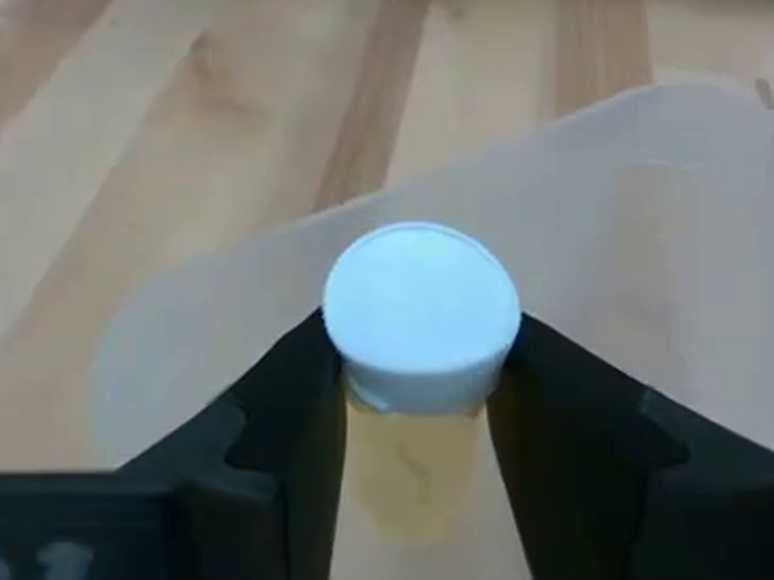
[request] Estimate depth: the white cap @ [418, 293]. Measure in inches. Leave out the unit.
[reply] 3.7
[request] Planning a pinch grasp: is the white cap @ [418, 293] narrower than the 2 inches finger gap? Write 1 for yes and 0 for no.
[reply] 1
